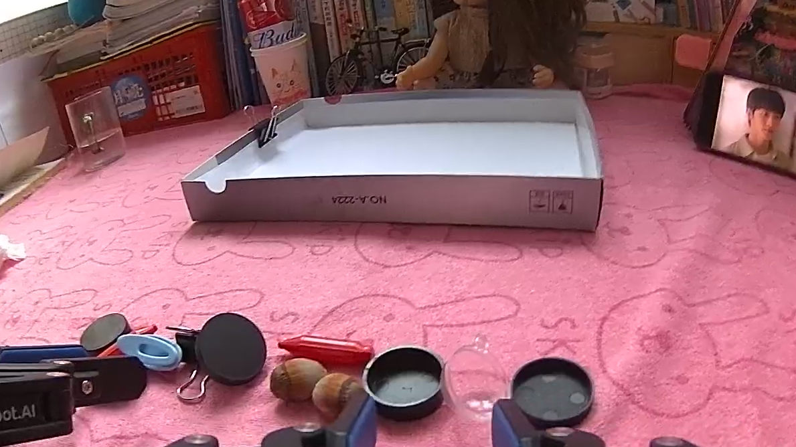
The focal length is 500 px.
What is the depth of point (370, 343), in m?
0.23
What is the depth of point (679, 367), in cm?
20.0
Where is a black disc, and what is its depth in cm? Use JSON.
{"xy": [232, 351], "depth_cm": 21.1}
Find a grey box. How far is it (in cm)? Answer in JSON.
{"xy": [481, 158], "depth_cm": 40.7}
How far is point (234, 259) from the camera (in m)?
0.31
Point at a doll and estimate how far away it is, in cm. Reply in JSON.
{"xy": [507, 4], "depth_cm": 46.2}
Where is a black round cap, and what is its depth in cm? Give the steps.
Location: (404, 379)
Edge pixels: (363, 383), (441, 383)
Size in the image = 441 - 363 = 78 px
Actual size ≈ 3.2 cm
Depth = focal length * actual size / size in the image = 500 * 3.2 / 78 = 20.5 cm
